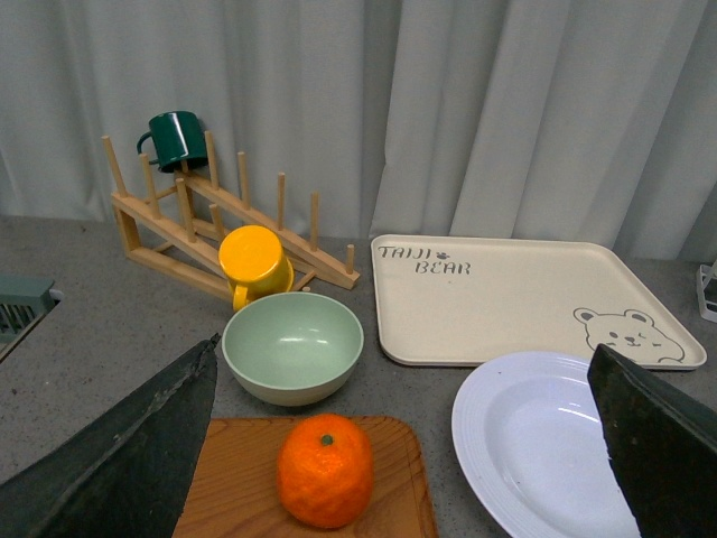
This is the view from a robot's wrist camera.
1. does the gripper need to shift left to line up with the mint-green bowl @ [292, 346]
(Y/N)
Y.
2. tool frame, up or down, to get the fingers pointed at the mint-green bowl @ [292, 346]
Down.
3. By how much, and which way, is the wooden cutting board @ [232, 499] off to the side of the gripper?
Left: 0.108 metres.
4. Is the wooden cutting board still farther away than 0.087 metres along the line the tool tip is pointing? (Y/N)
Y.
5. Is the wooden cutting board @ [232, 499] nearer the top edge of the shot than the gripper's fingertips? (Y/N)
N.
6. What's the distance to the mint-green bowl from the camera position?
0.489 metres.
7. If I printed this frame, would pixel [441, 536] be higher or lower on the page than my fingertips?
Lower.
